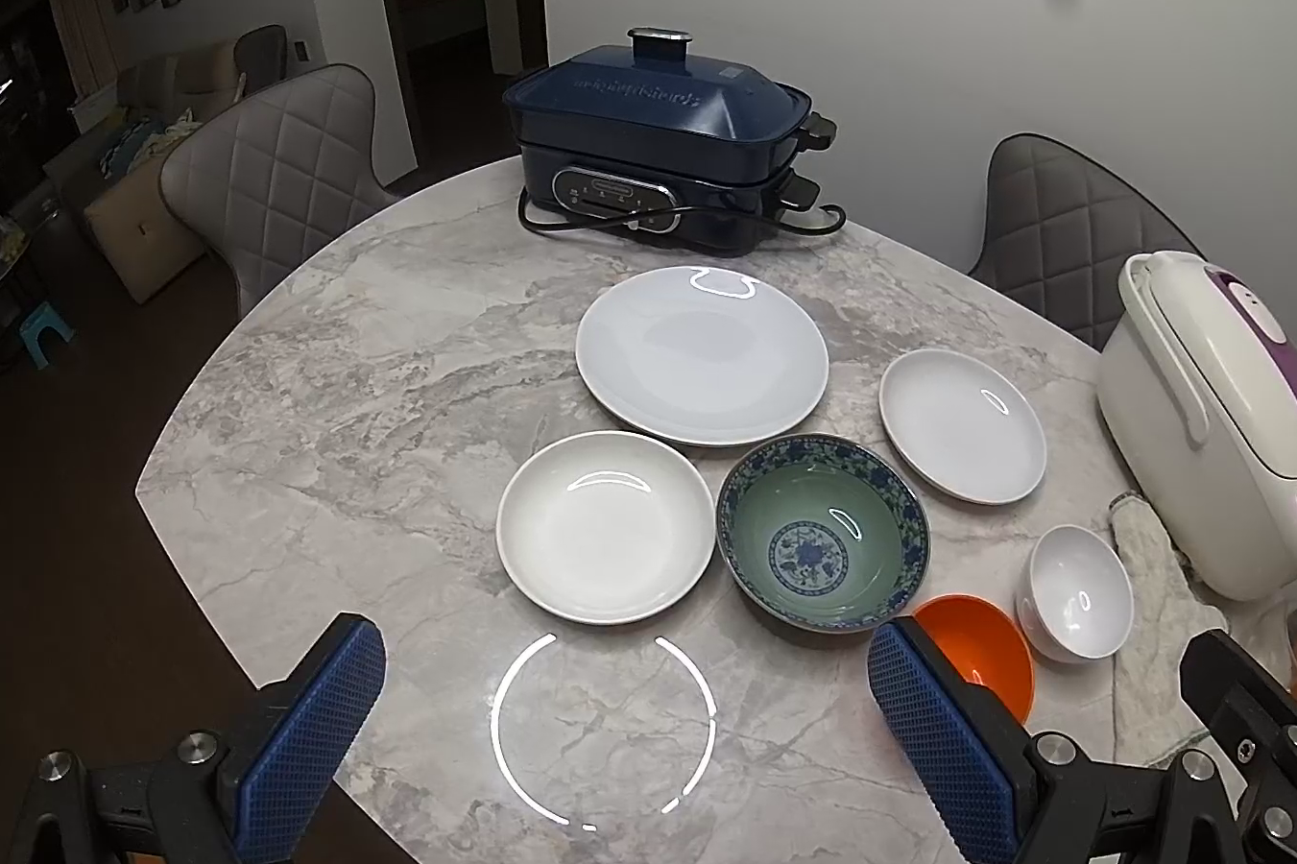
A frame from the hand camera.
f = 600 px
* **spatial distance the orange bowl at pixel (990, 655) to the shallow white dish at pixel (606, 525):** 30 centimetres.
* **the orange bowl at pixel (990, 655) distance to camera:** 34 centimetres.
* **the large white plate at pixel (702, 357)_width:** 23 centimetres.
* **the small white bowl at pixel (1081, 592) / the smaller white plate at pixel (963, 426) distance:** 19 centimetres.
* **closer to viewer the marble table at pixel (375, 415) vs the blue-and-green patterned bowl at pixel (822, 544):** The blue-and-green patterned bowl.
